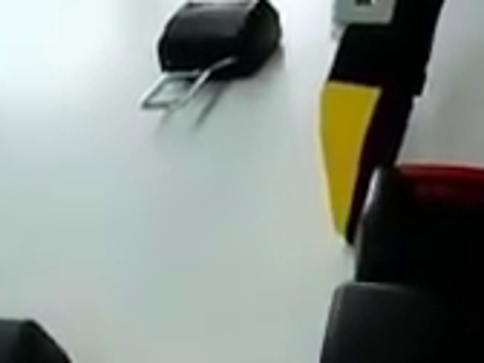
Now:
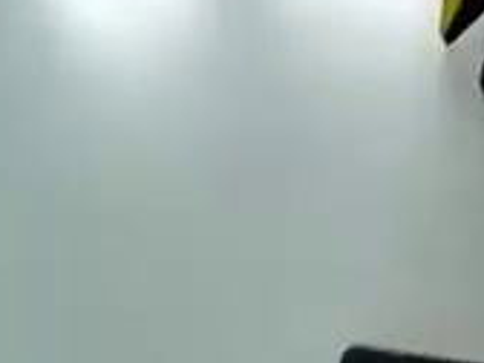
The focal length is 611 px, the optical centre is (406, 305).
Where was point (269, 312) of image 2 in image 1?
out of view
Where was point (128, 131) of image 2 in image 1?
out of view
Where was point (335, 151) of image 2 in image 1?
[23, 134]
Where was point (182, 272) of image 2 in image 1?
out of view
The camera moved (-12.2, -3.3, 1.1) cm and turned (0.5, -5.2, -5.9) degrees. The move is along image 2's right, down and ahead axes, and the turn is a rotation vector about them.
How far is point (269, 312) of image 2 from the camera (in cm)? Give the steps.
In image 1: out of view, so can't triangulate
Depth ≈ 19.3 cm
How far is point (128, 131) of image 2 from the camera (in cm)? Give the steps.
In image 1: out of view, so can't triangulate
Depth ≈ 26.3 cm
